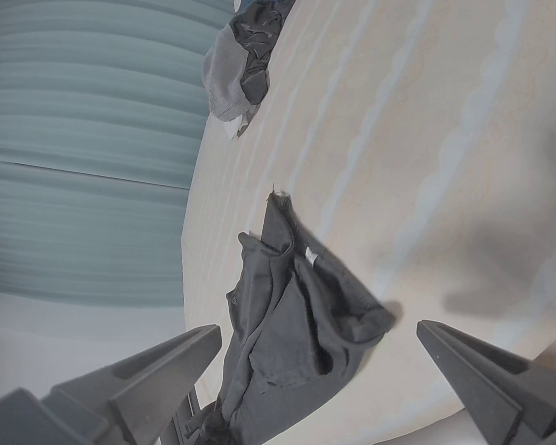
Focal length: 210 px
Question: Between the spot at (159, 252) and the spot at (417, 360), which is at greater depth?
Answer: the spot at (159, 252)

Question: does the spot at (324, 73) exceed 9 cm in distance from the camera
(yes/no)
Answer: yes

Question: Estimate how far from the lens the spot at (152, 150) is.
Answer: approx. 147.3 cm

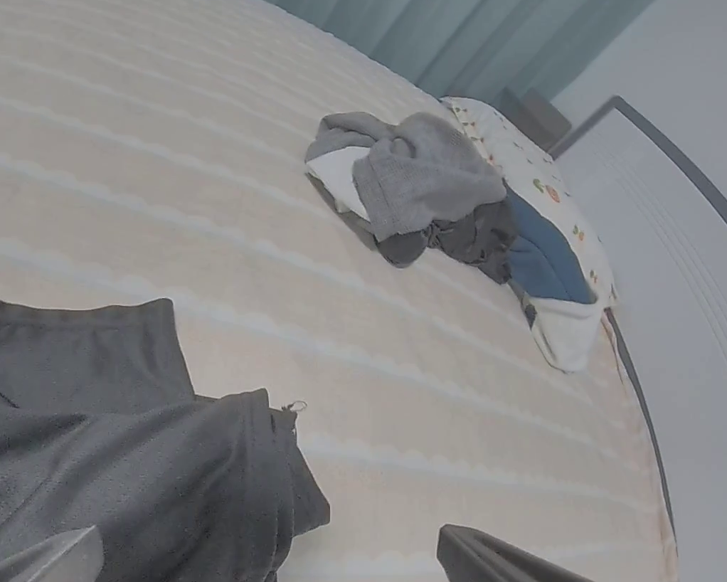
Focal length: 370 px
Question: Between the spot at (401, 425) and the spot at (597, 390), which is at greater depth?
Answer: the spot at (597, 390)

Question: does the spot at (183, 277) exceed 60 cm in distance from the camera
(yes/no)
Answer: no

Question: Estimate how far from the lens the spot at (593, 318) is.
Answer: approx. 52.1 cm

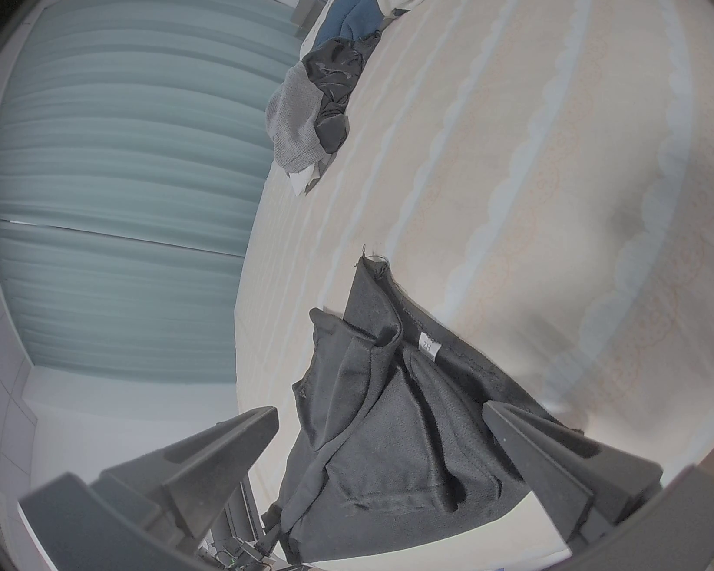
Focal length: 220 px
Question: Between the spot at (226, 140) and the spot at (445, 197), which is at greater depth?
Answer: the spot at (226, 140)

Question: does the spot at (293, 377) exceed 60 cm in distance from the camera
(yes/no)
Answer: no

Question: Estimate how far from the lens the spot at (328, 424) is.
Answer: approx. 18.6 cm

